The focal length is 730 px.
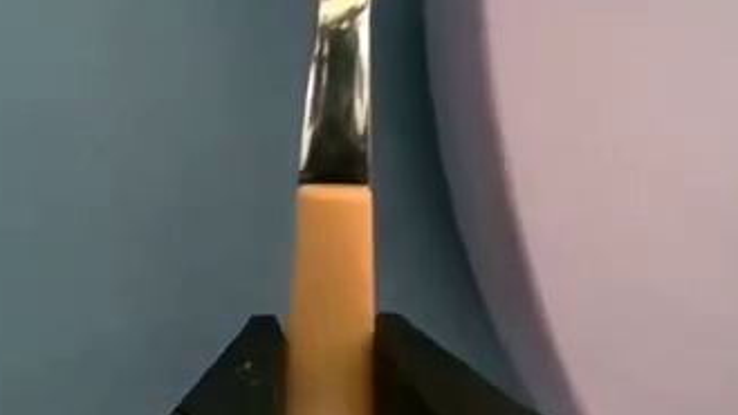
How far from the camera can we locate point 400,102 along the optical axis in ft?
0.454

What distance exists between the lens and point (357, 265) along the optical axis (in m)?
0.097

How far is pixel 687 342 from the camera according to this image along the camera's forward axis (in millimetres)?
189

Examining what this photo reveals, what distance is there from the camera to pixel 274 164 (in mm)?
125

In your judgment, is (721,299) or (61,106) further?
(721,299)

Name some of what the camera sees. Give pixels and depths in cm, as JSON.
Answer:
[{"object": "fork", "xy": [335, 371], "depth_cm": 9.4}]

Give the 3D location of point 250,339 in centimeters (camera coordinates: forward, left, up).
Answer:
(9.0, 1.5, -1.7)

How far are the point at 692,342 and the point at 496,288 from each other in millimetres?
88

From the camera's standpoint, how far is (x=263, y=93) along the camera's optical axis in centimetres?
12.4

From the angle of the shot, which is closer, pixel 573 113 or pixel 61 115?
pixel 61 115

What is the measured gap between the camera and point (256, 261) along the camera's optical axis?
12.3 centimetres

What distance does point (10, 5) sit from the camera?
0.099 metres

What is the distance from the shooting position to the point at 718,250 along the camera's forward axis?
199 millimetres

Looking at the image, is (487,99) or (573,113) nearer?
(487,99)

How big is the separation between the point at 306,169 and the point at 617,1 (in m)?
0.108

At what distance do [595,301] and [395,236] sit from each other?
0.186ft

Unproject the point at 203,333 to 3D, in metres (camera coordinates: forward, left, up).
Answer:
(0.117, 0.027, -0.021)

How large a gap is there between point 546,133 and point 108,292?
9.7cm
